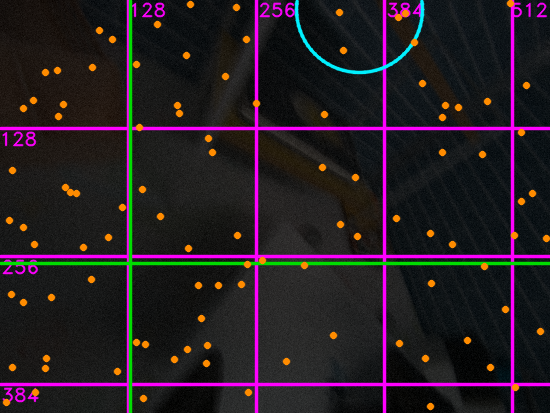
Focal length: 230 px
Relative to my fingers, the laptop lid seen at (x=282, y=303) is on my left.
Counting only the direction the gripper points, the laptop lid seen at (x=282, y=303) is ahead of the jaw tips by 117 millimeters.
